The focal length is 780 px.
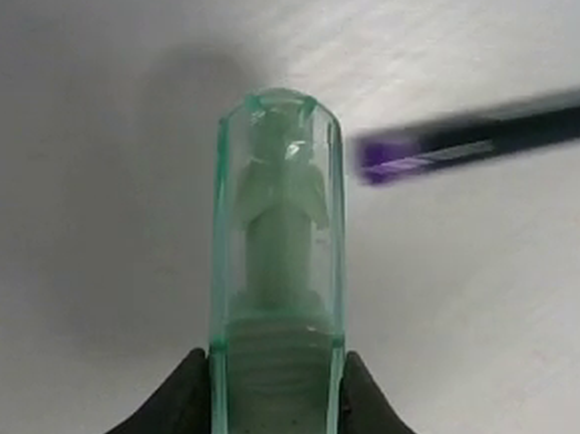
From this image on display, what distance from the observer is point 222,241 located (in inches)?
5.13

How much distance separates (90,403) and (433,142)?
97 millimetres

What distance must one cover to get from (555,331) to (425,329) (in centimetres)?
3.4

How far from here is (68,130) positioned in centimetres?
15.9

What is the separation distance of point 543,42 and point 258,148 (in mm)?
77

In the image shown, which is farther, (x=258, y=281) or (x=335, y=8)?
(x=335, y=8)

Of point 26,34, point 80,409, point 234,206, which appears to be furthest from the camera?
point 80,409

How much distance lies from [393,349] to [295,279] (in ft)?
0.21

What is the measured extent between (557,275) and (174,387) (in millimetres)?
104

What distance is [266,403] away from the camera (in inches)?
5.27

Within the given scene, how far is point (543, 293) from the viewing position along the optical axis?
0.19 meters

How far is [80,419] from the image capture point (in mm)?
179

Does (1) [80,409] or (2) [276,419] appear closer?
(2) [276,419]

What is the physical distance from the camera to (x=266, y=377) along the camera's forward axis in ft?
0.43

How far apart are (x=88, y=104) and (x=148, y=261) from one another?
3.5 cm

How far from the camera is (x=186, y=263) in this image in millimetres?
171

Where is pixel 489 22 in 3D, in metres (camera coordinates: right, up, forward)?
(0.041, 0.040, 0.165)

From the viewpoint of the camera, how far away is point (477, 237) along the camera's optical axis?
0.587 ft

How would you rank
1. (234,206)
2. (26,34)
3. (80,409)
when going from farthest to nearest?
(80,409), (26,34), (234,206)

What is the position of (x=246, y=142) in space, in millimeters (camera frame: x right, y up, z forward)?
(-7, 12, 125)

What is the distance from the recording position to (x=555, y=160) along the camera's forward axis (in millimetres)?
176

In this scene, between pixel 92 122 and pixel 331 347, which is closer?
pixel 331 347

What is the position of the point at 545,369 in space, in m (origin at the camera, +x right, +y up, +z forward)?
(0.064, -0.038, 0.192)
